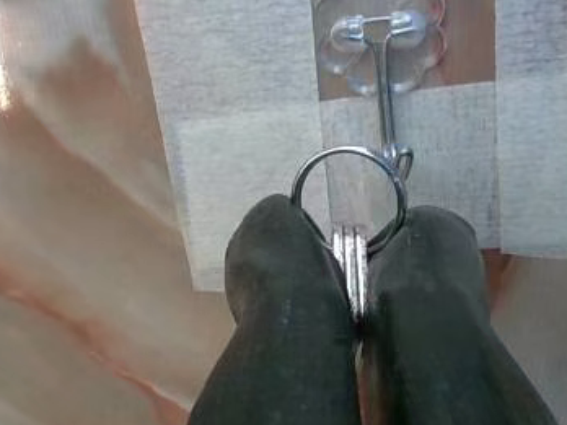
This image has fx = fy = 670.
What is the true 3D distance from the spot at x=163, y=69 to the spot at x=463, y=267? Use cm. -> 7.0 centimetres
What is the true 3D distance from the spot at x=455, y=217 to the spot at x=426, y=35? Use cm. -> 3.2 centimetres
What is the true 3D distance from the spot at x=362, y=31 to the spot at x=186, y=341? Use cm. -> 8.6 centimetres
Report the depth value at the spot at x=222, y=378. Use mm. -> 70 millimetres
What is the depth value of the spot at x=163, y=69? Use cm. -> 12.9 centimetres
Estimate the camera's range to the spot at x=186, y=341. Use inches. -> 6.3 inches
